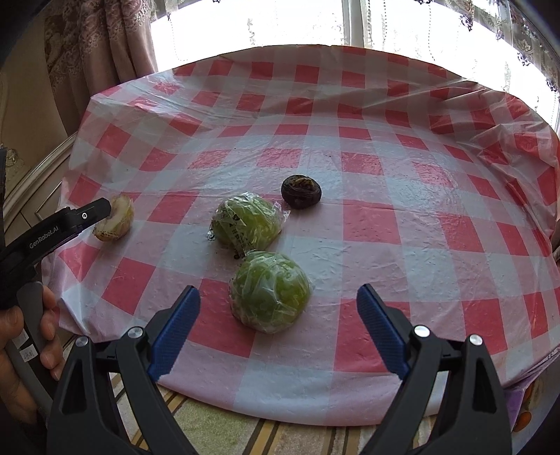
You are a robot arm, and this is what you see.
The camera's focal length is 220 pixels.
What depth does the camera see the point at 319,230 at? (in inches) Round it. I'd estimate 8 in.
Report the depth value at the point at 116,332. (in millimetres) Roughly 138 mm from the viewpoint.
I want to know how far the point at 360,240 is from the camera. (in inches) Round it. About 7 in from the camera.
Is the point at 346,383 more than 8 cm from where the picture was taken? yes
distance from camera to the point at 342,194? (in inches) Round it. 9 in or so.
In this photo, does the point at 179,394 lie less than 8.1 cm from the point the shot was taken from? no
